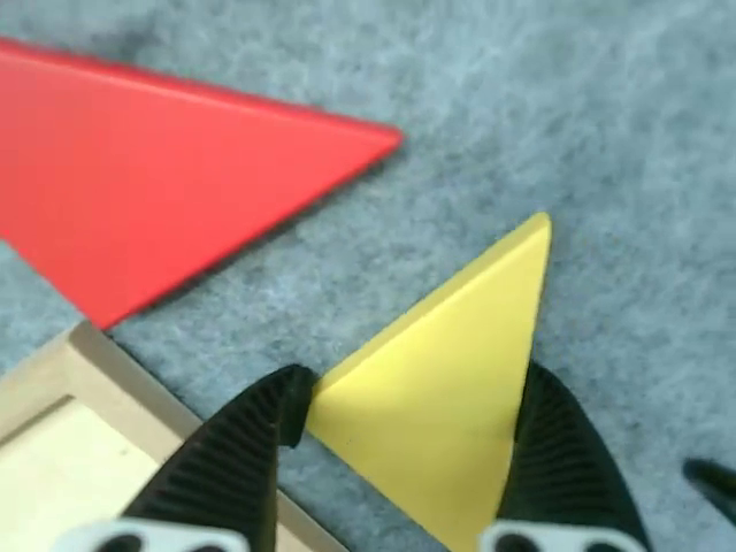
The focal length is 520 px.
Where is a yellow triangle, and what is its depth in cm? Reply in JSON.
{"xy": [443, 368], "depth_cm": 10.2}
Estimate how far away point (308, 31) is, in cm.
8.3
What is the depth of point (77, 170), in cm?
8.4
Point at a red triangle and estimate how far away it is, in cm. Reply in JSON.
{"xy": [151, 212], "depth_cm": 8.7}
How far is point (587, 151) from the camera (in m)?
0.093
